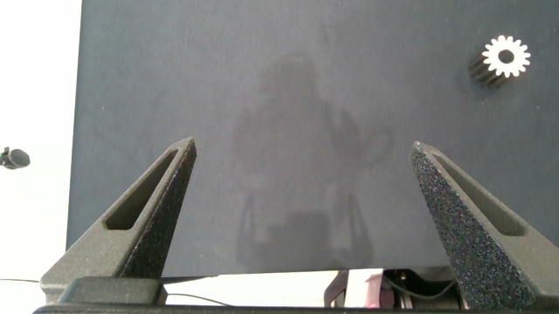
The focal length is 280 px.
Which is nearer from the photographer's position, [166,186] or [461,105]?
[166,186]

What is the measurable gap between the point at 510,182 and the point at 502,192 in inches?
0.49

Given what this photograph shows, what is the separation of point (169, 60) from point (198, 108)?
0.07 metres

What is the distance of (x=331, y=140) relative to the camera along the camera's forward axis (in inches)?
11.64

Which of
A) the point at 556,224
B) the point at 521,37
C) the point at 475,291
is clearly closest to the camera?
the point at 475,291

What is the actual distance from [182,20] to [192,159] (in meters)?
0.28

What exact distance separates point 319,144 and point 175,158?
20.8cm

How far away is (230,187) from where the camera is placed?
0.30 metres

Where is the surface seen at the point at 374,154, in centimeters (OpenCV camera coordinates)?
(9.7, -0.2, 29.0)

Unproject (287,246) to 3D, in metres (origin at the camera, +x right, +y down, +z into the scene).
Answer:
(0.008, 0.090, 0.284)

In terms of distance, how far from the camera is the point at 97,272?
2.53 inches

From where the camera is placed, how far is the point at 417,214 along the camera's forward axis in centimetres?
27.8

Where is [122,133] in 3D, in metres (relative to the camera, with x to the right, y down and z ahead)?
(-0.175, -0.027, 0.316)

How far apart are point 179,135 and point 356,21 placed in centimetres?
23.3

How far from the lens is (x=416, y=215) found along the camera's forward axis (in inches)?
10.94

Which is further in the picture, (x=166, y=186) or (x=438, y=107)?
(x=438, y=107)

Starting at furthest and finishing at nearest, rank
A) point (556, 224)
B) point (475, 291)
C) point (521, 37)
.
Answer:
point (521, 37)
point (556, 224)
point (475, 291)

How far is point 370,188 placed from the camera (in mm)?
285

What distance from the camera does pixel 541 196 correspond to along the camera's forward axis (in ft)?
0.89

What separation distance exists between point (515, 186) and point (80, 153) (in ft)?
1.50

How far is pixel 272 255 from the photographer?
0.28m

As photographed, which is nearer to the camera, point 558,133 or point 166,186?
point 166,186

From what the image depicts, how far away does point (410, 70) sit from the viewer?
299 millimetres
